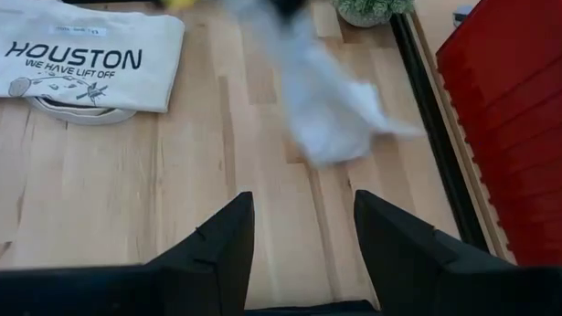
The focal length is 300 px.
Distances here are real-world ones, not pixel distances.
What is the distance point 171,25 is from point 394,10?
1.143 feet

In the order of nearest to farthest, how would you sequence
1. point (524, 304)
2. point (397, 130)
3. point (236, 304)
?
point (524, 304) → point (236, 304) → point (397, 130)

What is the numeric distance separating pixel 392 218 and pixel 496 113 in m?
0.406

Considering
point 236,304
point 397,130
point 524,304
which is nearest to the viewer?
point 524,304

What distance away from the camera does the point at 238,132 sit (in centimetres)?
44.1

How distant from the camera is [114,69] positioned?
0.436 metres

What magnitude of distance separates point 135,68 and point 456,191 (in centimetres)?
50.7

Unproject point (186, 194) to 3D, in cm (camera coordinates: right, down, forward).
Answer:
(-12.8, 5.0, 40.2)

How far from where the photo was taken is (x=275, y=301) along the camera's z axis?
36.8cm

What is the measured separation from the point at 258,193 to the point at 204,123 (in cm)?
13.3

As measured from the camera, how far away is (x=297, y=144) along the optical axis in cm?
44.3

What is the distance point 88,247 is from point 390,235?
0.408m

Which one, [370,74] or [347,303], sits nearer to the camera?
[347,303]

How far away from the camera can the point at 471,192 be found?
1.432 ft

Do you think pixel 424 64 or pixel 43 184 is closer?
pixel 43 184

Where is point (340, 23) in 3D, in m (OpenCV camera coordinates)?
(0.107, -0.243, 0.533)

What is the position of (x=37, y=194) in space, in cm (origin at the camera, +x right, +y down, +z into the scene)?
(-32.1, 4.8, 38.5)

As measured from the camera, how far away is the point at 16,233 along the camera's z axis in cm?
36.6

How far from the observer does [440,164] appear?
45.1 centimetres

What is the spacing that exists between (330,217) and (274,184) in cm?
9.1

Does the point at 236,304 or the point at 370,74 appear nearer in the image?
the point at 236,304

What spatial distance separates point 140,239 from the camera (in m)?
0.377

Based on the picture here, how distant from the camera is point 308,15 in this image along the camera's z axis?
532mm
